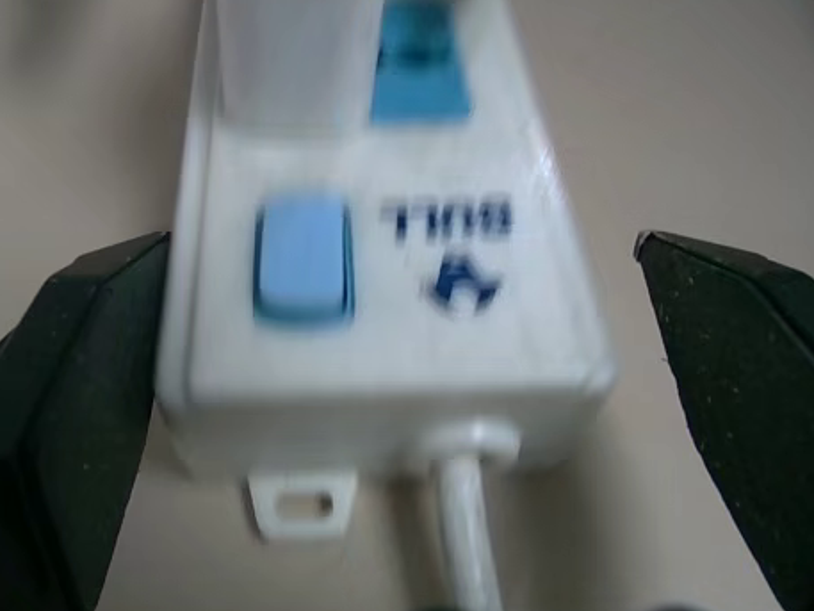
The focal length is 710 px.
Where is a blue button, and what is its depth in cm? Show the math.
Location: (301, 255)
Edge pixels: (255, 258), (350, 258)
Span in pixels = 350 - 255 = 95 px
Physical span ≈ 1.2 cm
Depth = focal length * physical span / span in pixels = 710 * 1.2 / 95 = 9.0 cm
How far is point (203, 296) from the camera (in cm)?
9.3
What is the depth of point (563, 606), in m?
0.10
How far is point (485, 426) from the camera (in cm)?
9.4
